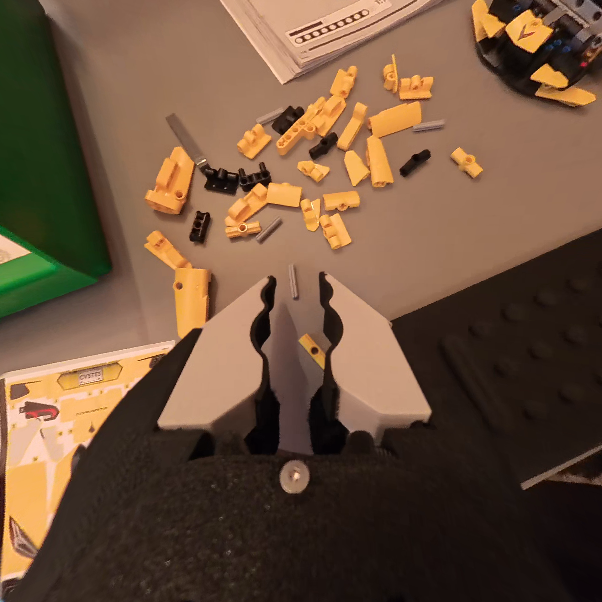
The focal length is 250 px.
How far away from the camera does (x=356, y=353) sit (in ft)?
0.273

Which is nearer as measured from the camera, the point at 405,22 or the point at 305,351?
the point at 305,351

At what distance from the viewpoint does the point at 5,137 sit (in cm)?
12.2

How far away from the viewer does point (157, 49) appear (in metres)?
0.217

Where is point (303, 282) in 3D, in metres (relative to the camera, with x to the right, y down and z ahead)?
(0.002, -0.013, 0.175)

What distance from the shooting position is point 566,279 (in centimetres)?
14.9

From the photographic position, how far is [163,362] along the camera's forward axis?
0.080 m

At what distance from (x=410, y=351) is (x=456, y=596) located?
0.056 metres

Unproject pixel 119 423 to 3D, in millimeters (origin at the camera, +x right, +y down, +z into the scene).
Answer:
(-45, 30, 63)

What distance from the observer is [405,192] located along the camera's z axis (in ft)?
0.609

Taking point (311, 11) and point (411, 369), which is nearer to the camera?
point (411, 369)

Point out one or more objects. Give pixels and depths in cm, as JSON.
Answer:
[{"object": "green box", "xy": [42, 163], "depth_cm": 14.4}, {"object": "black mat", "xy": [504, 342], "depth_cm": 14.1}, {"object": "small grey axle pin", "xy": [293, 281], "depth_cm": 17.0}, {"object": "sticker sheet", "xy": [49, 417], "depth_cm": 16.2}, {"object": "grey bench", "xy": [407, 228], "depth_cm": 18.0}]

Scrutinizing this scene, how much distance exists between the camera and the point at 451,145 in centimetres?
19.1

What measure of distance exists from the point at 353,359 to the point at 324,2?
30.6 centimetres

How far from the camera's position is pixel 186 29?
0.723 ft

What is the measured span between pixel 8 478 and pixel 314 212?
0.256 metres

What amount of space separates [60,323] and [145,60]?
226 mm

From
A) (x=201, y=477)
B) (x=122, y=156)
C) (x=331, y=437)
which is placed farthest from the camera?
(x=122, y=156)
